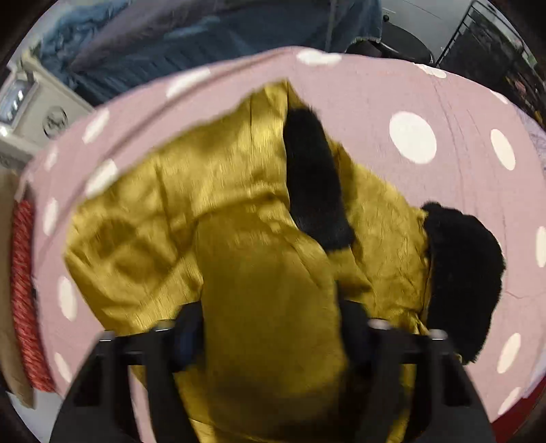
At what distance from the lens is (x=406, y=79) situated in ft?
0.664

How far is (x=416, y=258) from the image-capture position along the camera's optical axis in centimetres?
13.2

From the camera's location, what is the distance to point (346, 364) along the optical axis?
0.219ft

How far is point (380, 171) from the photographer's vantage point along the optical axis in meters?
0.183

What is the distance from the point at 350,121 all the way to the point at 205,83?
0.639 ft

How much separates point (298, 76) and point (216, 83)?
106 millimetres

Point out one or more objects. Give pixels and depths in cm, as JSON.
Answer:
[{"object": "pink dotted bedcover", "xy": [426, 102], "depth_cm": 19.2}]

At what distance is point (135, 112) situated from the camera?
0.782 ft

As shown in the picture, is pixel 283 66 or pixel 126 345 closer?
pixel 126 345

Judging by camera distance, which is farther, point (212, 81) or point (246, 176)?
point (212, 81)

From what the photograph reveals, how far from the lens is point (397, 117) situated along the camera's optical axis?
19.0cm

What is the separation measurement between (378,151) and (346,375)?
0.658 feet

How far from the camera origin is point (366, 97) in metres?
0.200

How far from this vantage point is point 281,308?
0.084 m

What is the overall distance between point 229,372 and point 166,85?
1.172ft

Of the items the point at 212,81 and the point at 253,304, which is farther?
the point at 212,81

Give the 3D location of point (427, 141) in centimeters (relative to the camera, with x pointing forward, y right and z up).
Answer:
(18.0, 18.4, 10.1)

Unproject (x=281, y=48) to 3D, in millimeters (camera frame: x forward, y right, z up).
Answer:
(235, 15, 277)
